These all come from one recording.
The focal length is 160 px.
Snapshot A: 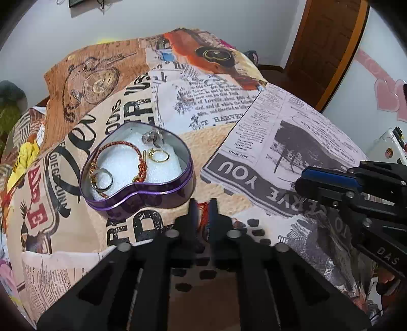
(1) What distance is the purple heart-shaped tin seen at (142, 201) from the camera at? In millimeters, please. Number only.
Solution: 119
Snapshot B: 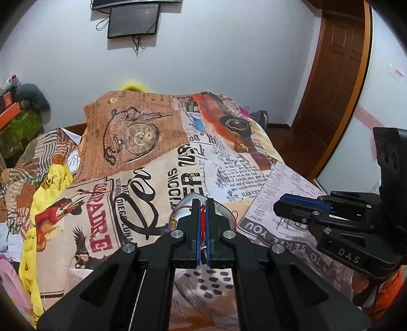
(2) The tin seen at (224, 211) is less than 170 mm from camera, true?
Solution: nope
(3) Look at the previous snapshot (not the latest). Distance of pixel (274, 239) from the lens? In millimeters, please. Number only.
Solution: 110
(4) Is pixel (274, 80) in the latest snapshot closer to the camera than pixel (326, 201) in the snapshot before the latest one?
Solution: nope
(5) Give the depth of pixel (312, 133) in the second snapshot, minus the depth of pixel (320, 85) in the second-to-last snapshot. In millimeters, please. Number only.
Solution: 407
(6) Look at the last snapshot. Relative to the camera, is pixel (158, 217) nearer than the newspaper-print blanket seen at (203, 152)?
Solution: yep
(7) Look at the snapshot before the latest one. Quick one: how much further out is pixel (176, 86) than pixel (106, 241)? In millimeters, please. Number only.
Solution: 123
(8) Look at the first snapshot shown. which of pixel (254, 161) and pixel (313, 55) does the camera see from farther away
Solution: pixel (313, 55)
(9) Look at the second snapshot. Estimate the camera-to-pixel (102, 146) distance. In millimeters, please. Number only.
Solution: 458
